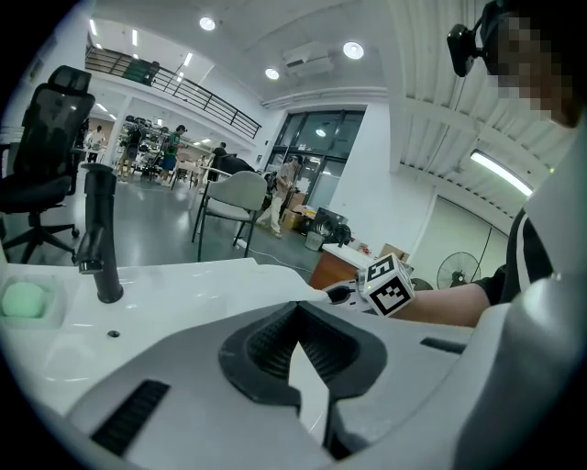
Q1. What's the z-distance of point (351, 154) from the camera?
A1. approx. 3.46 meters

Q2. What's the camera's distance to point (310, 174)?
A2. approx. 4.55 meters

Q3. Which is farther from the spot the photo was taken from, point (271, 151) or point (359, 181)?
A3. point (271, 151)

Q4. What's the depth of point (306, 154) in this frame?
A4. approx. 4.66 meters

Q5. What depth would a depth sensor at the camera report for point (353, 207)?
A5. approx. 3.44 meters

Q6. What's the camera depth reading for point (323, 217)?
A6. approx. 2.97 meters

